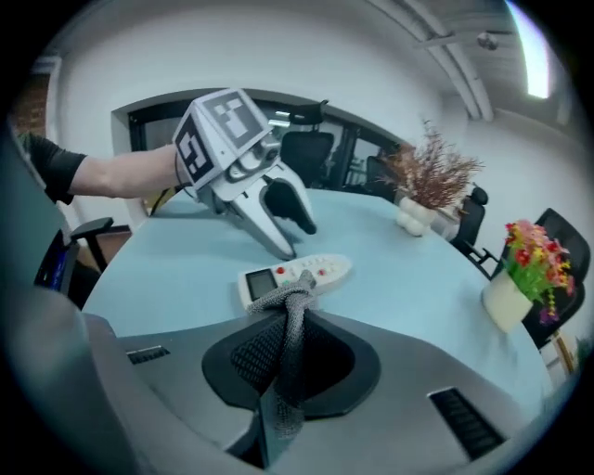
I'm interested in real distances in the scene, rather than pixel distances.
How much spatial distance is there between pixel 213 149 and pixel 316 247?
21.1 cm

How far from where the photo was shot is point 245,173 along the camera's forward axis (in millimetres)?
167

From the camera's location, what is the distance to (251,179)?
17.9cm

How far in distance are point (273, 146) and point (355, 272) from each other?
0.22 m

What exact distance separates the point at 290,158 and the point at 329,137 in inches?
15.31

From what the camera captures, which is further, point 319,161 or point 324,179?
point 324,179

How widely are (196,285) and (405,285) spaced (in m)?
0.31

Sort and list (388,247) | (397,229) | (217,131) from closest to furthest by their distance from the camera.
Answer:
(217,131) → (388,247) → (397,229)

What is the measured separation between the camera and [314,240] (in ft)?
0.88

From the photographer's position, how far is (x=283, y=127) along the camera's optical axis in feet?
4.71

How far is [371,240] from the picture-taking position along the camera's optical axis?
294 mm

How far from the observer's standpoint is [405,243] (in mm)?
304

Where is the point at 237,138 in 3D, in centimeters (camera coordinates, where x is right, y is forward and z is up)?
(-6.7, 13.4, 11.5)

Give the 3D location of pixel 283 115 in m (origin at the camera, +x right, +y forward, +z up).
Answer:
(-0.148, 1.345, 1.460)

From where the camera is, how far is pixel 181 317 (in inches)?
4.39

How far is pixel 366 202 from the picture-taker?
21.60 inches

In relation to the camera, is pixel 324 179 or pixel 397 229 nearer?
pixel 397 229
